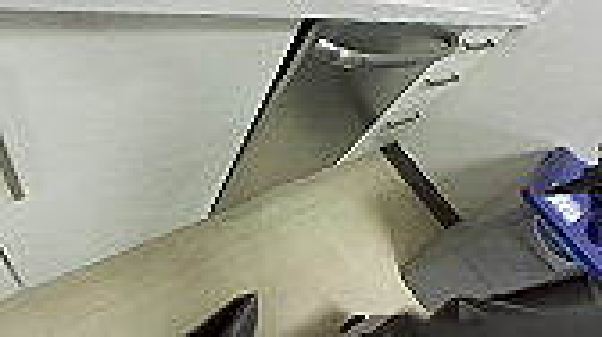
<question>Find the depth of point [252, 241]. A rough figure will do.</question>
<answer>~1186 millimetres</answer>
<question>Quick one: point [478, 34] or point [496, 134], which is farther out from the camera?</question>
<answer>point [496, 134]</answer>
<question>How far away does the pale floor located at [295, 234] sit from the point where this was shot? A rough figure will do.</question>
<answer>~1281 millimetres</answer>
<question>depth from camera for point [550, 252]
A rough figure will do.</question>
<answer>~858 millimetres</answer>
